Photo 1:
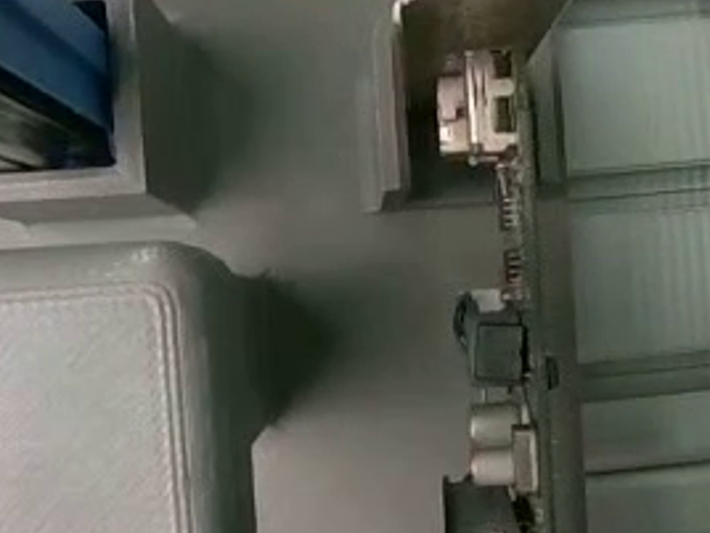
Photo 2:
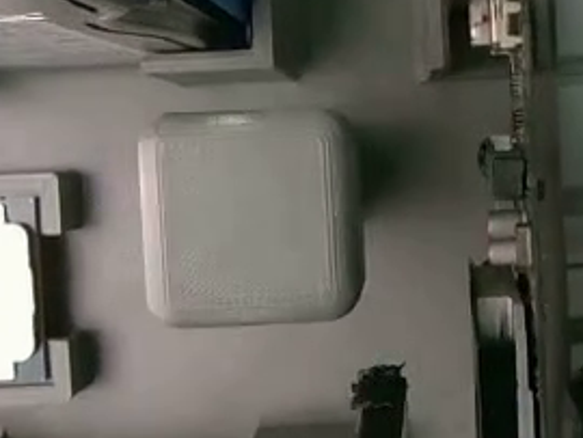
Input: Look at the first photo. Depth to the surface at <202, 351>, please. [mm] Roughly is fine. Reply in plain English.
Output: The depth of the surface at <202, 351> is 77 mm.
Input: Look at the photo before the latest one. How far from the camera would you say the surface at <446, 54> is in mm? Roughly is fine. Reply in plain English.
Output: The surface at <446, 54> has a depth from the camera of 134 mm.
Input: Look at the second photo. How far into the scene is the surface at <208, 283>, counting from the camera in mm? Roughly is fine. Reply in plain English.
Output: The range from the camera to the surface at <208, 283> is 116 mm.
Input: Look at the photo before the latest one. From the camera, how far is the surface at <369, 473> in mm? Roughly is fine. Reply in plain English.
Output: From the lens, the surface at <369, 473> is about 215 mm away.
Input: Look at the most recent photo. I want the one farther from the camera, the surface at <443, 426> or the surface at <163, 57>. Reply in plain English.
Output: Measured from the camera, the farther of the surface at <443, 426> and the surface at <163, 57> is the surface at <443, 426>.
